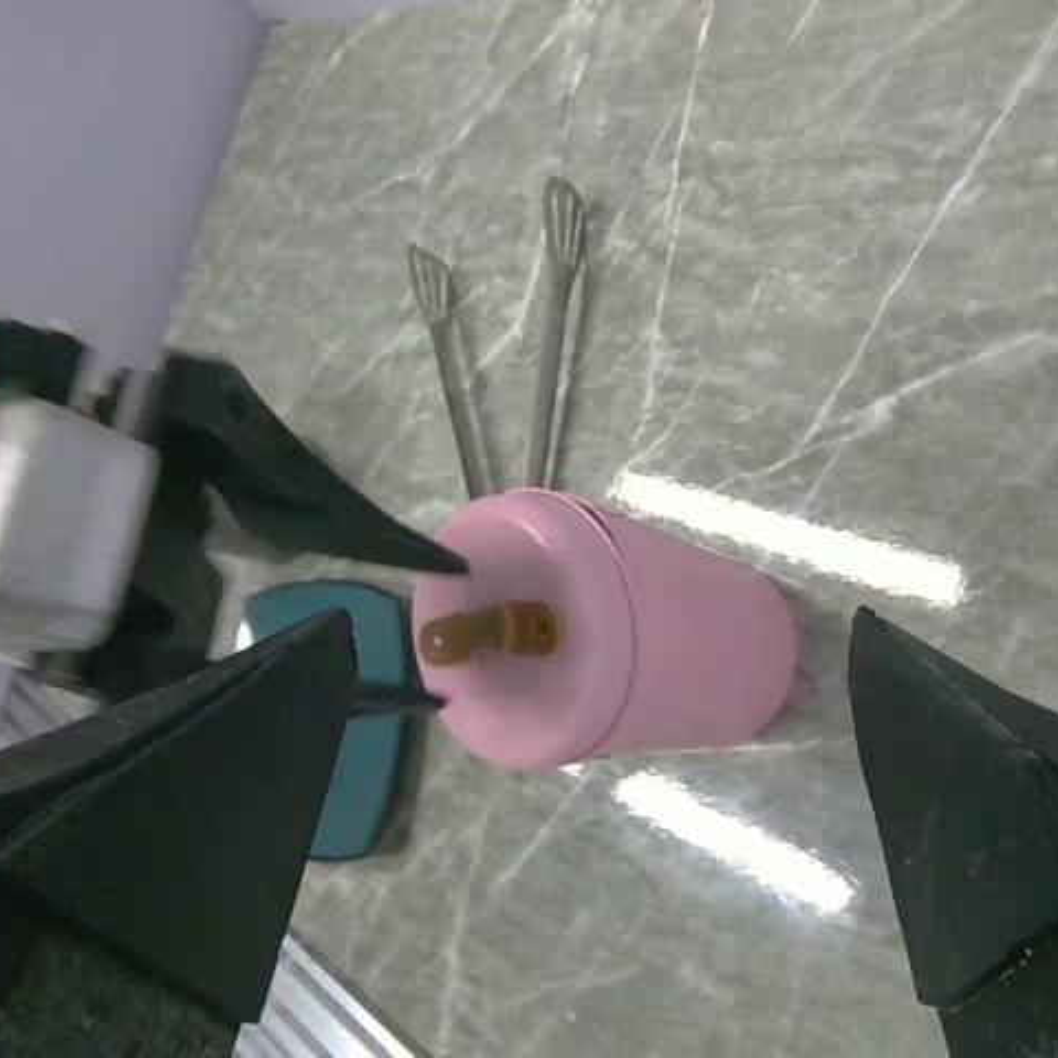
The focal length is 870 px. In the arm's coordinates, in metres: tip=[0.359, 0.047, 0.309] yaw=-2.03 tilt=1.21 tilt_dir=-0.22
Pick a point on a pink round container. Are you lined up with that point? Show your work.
Pink round container: pixel (677, 655)
Going straight down, the gripper lands at: (970, 712)
Gap right in the image ≈ -0.080 m
Gap up in the image ≈ 0.017 m
Image right, in the arm's axes = (cos(yaw), sin(yaw)) = (cos(-2.03), sin(-2.03)) = (-0.443, -0.896)
Image up, in the arm's axes = (-sin(yaw), cos(yaw)) = (0.896, -0.443)
Move = gap right × image right + gap up × image up = -0.080 × (-0.443, -0.896) + 0.017 × (0.896, -0.443) = (0.051, 0.064) m
Target = tip + move = (0.359, 0.047) + (0.051, 0.064) = (0.410, 0.111) m
Length of the move = √(0.051² + 0.064²) = 0.082 m
Lined up (within 0.02 m)? 0.082 ≥ 0.02, so no
